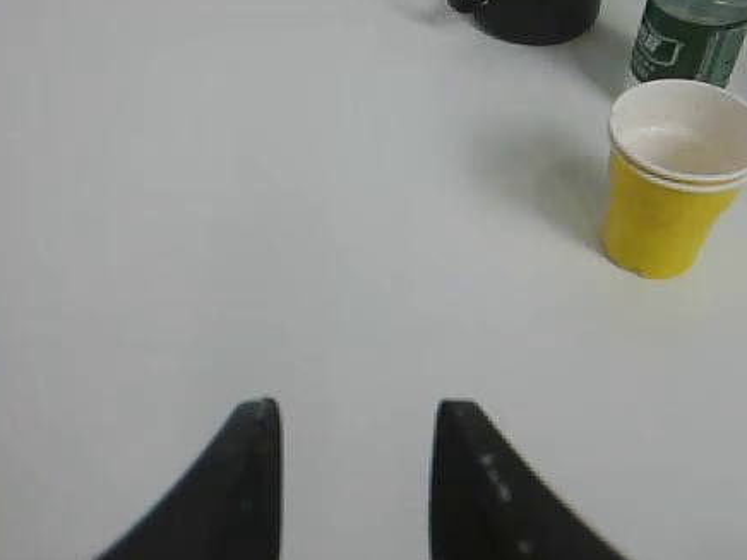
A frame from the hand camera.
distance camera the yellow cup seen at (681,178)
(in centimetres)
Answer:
around 38.3 centimetres
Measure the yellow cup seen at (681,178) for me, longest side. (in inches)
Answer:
around 3.9 inches
